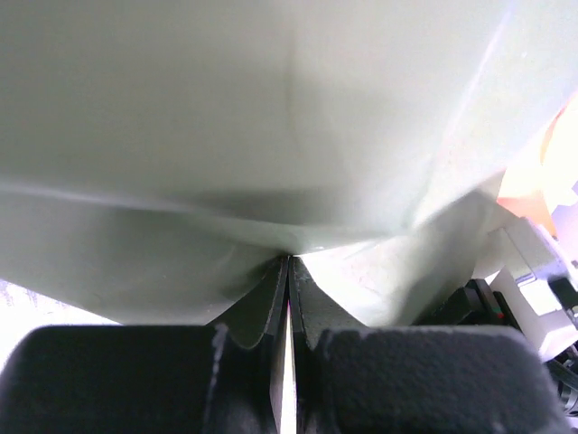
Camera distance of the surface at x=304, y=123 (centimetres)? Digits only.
11.4
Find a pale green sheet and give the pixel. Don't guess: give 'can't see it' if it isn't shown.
x=271, y=117
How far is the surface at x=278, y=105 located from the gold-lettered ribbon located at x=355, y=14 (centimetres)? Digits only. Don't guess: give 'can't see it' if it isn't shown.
can't see it
